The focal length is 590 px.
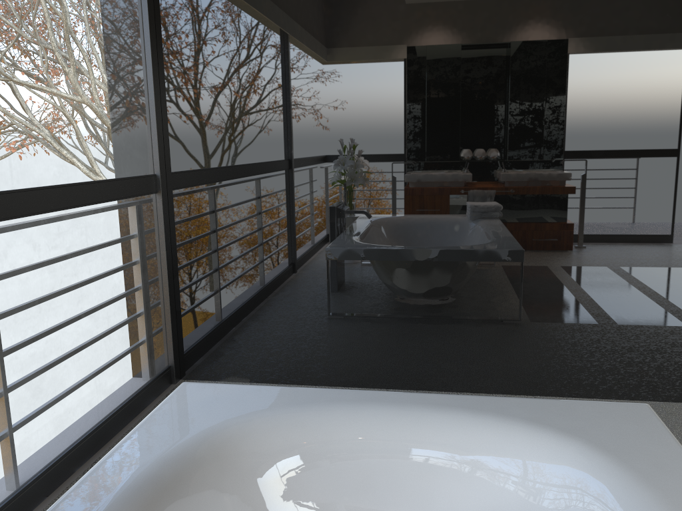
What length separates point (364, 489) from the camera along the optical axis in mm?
1527

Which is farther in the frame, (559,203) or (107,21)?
(107,21)

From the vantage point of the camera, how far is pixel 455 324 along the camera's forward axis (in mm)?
2829

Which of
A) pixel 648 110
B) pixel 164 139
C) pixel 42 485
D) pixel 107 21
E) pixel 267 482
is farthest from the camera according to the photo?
pixel 107 21

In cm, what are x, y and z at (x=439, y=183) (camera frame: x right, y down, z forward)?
(46, -30, 272)

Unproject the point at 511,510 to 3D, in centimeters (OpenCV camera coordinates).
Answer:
(41, 62, 140)

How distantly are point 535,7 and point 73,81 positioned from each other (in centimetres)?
1092

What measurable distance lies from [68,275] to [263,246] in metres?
1.49

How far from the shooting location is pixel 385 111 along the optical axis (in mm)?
2704

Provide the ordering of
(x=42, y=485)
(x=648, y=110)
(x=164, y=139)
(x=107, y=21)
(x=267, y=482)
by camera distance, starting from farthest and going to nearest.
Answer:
(x=107, y=21)
(x=164, y=139)
(x=648, y=110)
(x=42, y=485)
(x=267, y=482)

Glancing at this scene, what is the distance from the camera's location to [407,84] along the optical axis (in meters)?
2.67

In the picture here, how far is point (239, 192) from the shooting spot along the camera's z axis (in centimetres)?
288

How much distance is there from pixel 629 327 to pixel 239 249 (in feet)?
6.14

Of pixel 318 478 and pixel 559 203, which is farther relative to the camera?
pixel 559 203

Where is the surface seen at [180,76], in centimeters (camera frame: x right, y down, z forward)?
(-77, -83, 283)

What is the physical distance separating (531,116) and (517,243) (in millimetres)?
571

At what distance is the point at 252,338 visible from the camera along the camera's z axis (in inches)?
118

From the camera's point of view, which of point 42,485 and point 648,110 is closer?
point 42,485

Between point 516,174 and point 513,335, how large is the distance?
76 cm

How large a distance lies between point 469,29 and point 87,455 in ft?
7.79

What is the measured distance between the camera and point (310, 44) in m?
2.70

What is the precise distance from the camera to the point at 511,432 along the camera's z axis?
147 centimetres

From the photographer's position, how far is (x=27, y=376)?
14.9 ft
